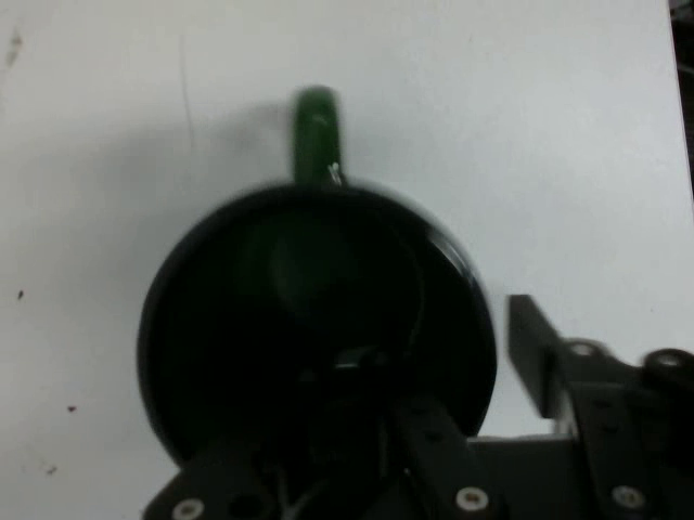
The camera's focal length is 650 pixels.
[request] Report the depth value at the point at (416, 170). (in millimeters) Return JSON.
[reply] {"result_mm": 242}
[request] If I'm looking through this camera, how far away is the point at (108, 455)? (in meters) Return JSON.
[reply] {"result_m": 0.259}
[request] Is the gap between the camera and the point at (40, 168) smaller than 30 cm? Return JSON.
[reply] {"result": true}
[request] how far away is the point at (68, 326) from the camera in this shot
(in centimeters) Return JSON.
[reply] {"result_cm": 25.0}
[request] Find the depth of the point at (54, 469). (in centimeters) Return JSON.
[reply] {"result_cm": 26.0}
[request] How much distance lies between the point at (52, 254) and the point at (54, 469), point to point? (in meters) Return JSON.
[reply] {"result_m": 0.086}
